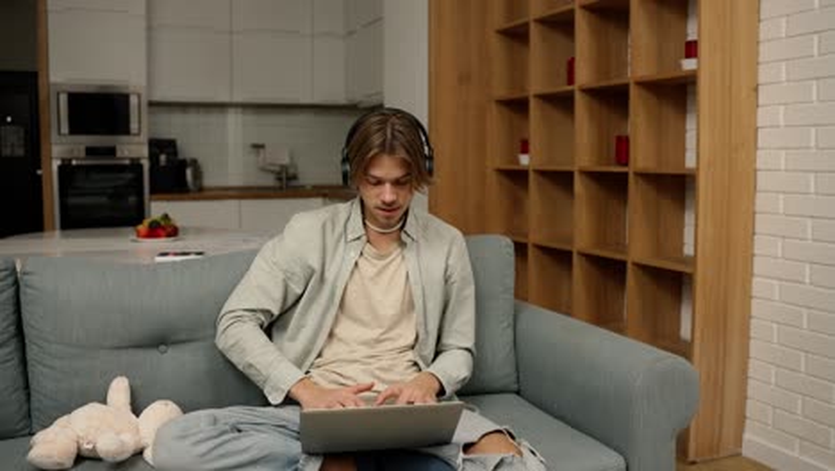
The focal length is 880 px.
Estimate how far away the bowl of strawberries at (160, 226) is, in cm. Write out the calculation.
Edges: (134, 232), (179, 228)
Actual size ~ 17.4 cm
Apparent size = sqrt((179 - 134)**2 + (232 - 228)**2) = 45 px
Distance = focal length * actual size / apparent size = 880 * 17.4 / 45 = 340.3 cm
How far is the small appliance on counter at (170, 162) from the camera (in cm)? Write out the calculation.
Edges: (168, 138), (168, 193)
Actual size ~ 35.6 cm
Apparent size = 193 - 138 = 55 px
Distance = focal length * actual size / apparent size = 880 * 35.6 / 55 = 569.6 cm
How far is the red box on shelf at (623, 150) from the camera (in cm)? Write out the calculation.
Edges: (621, 134), (621, 165)
Actual size ~ 12.4 cm
Apparent size = 165 - 134 = 31 px
Distance = focal length * actual size / apparent size = 880 * 12.4 / 31 = 352.0 cm
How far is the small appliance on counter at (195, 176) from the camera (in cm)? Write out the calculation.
Edges: (193, 157), (195, 191)
Actual size ~ 22.6 cm
Apparent size = sqrt((195 - 193)**2 + (191 - 157)**2) = 34 px
Distance = focal length * actual size / apparent size = 880 * 22.6 / 34 = 584.9 cm
